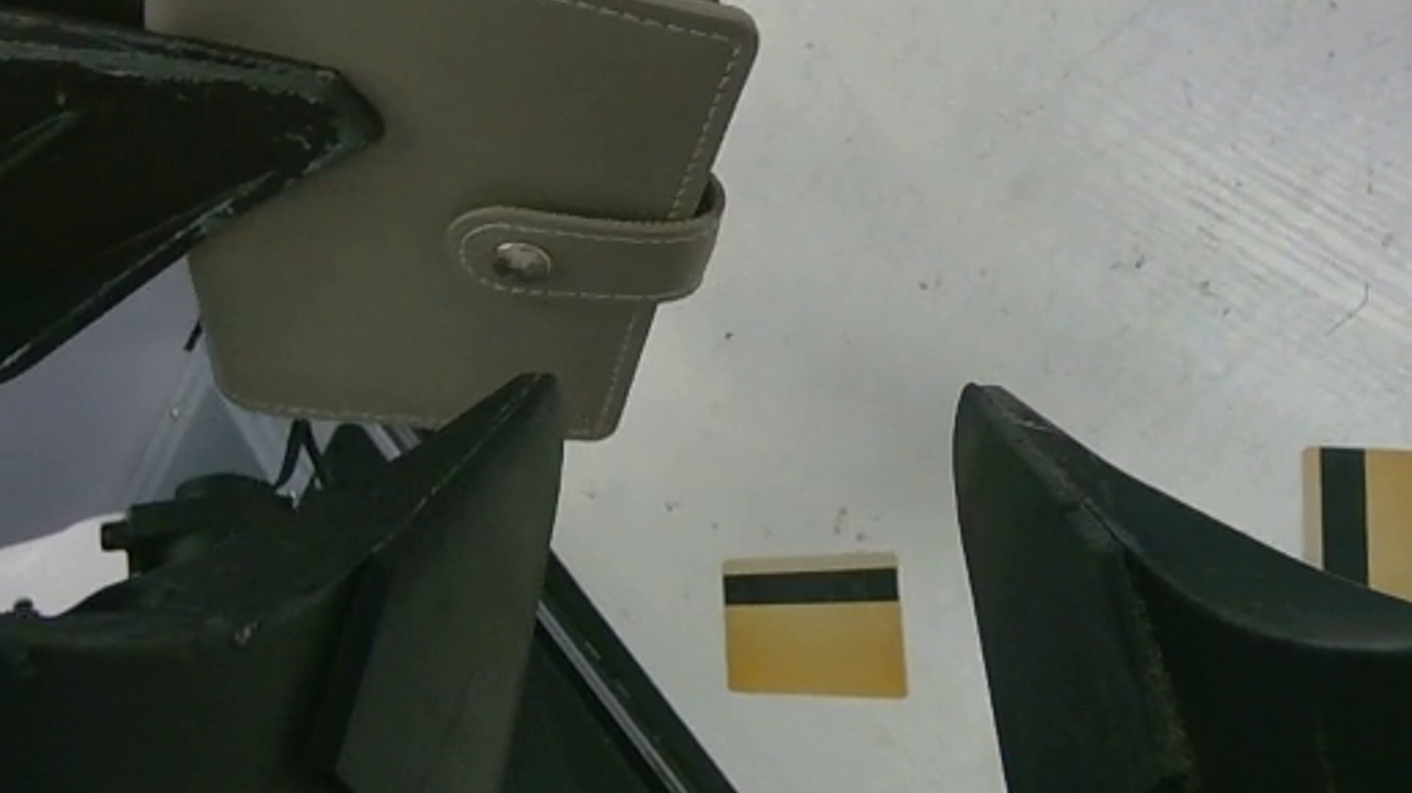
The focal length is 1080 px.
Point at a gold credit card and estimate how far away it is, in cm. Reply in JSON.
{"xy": [816, 622], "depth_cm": 43.1}
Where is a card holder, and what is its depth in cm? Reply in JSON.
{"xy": [548, 61], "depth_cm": 14.9}
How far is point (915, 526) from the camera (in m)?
0.413
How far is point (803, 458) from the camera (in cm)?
44.7
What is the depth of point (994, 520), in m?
0.122
